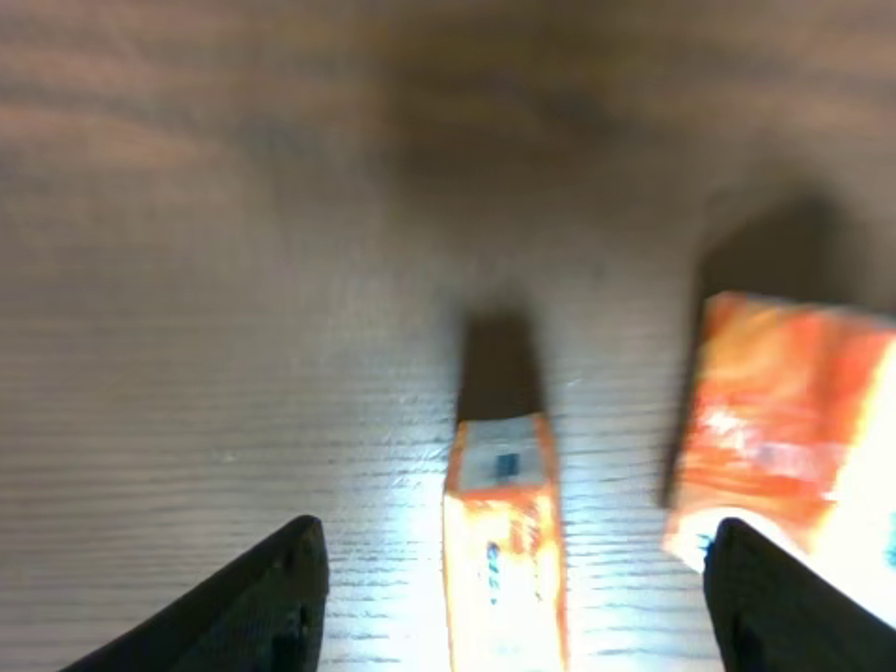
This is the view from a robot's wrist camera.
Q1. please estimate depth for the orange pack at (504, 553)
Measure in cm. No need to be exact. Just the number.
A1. 12

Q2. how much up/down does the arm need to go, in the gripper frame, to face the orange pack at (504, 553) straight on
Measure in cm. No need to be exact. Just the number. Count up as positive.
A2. -2

